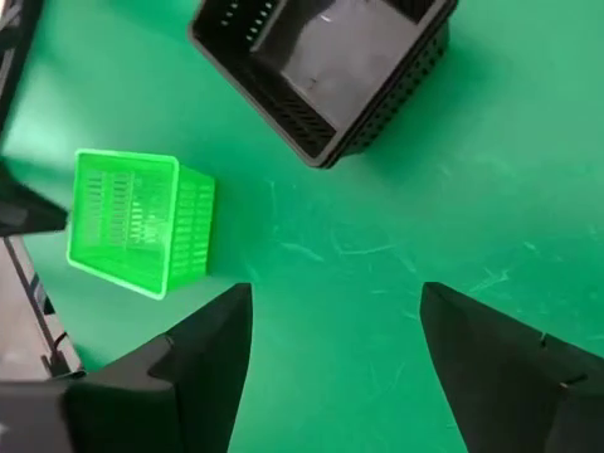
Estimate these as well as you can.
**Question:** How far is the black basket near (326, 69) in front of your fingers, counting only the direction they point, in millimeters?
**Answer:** 217

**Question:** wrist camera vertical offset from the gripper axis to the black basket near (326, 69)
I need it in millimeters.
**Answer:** up: 60

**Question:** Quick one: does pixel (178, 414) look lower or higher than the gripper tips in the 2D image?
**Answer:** lower

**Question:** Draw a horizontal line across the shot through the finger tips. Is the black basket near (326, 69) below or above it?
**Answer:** above

